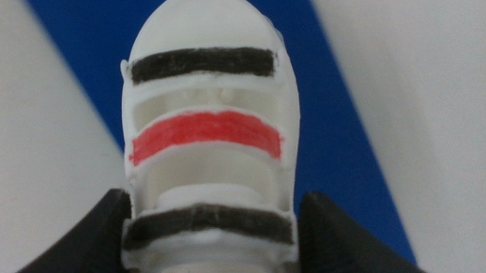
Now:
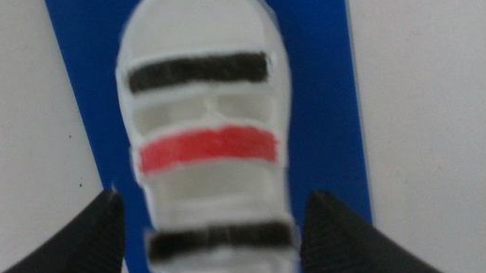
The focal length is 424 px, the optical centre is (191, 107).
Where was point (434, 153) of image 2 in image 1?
[422, 93]
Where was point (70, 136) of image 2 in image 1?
[107, 153]
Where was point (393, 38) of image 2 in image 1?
[365, 5]
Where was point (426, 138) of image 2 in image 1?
[412, 82]
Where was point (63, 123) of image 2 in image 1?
[98, 143]
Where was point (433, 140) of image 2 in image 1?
[418, 82]
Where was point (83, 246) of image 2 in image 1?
on the gripper
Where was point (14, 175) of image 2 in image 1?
[66, 199]
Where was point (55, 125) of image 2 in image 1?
[92, 146]
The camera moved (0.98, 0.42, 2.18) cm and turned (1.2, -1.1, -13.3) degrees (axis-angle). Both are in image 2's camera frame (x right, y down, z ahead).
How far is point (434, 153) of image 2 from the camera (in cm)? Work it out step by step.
In image 1: (422, 93)
Lens distortion: small
With the camera's turn undone = (422, 93) rotated by (-1.2, 1.1, 13.3) degrees = (429, 157)
Disparity in x = 429 - 434 = -5 px, too small to triangulate
Estimated depth ~ 16.4 cm
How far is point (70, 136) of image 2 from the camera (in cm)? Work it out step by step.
In image 1: (107, 153)
Lens distortion: small
With the camera's turn undone = (107, 153) rotated by (-1.2, 1.1, 13.3) degrees = (106, 142)
Disparity in x = 106 - 70 = 36 px
Pixels from centre = 106 - 191 = -85 px
Depth = (focal length * move right - pixels from centre * move ahead) / disparity = (424 * 0.98 - (-85) * 2.18) / 36 = (415.52 - (-185.3)) / 36 = 600.82 / 36 = 16.7 cm
